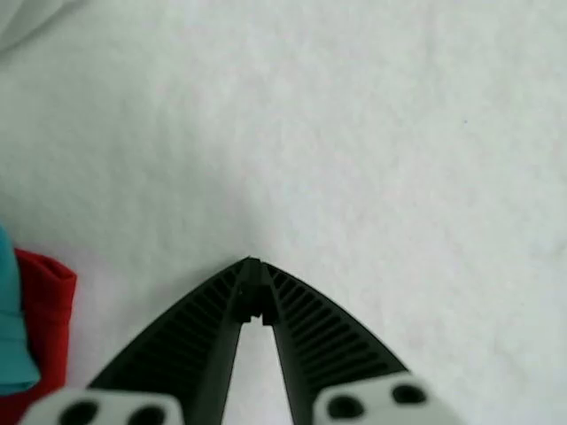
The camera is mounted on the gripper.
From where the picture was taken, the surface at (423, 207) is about 6 in away.
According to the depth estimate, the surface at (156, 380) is 3 in from the camera.
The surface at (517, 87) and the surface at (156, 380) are 6 in apart.
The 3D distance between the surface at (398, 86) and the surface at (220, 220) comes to 3 in.
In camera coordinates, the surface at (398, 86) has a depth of 6 in.
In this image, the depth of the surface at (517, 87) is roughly 6 in.
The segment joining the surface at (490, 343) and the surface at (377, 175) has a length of 3 in.
